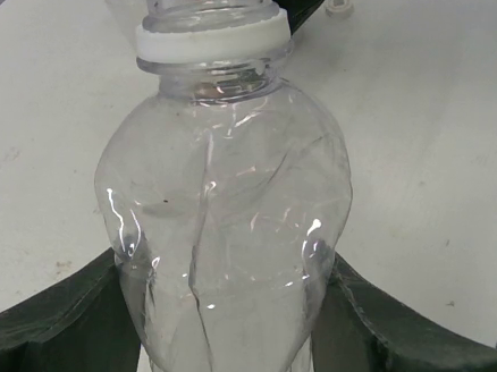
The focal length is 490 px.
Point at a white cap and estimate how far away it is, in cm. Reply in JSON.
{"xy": [249, 40], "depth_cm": 8.6}
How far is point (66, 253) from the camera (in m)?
0.456
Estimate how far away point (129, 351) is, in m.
0.122
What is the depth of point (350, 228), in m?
0.416
